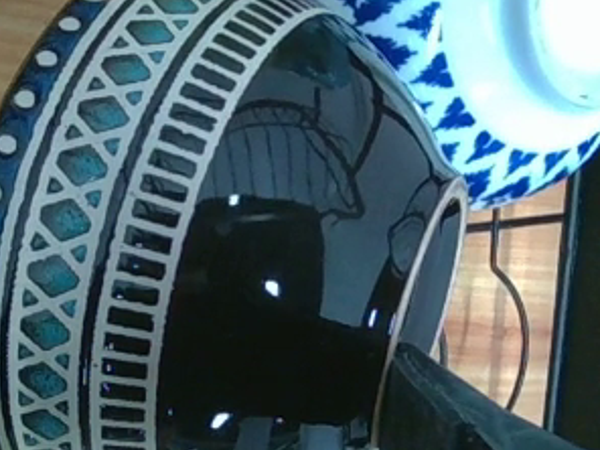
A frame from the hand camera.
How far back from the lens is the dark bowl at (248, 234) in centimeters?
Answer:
About 11.6 cm.
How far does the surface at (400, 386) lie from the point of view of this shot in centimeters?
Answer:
About 13.0 cm.
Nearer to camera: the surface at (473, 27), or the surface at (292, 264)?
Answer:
The surface at (292, 264).
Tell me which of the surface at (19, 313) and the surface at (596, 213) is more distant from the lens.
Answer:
The surface at (596, 213).
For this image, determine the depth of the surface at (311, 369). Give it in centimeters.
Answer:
About 12.2 cm.
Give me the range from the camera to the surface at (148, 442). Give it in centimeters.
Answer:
About 11.6 cm.
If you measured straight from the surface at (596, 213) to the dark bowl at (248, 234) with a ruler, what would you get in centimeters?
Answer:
About 23.4 cm.
